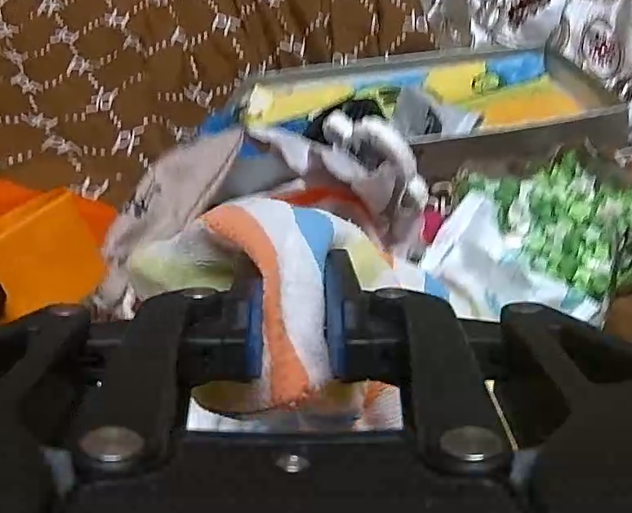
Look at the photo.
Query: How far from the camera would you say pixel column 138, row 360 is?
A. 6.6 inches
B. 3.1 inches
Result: B. 3.1 inches
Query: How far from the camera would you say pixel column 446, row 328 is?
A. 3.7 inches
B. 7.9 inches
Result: A. 3.7 inches
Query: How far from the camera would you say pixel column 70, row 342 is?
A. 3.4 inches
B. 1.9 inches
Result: A. 3.4 inches
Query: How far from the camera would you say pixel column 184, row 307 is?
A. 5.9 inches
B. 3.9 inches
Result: B. 3.9 inches
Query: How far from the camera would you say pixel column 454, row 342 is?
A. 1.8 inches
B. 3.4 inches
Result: B. 3.4 inches
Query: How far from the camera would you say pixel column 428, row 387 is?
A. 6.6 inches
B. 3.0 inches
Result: B. 3.0 inches
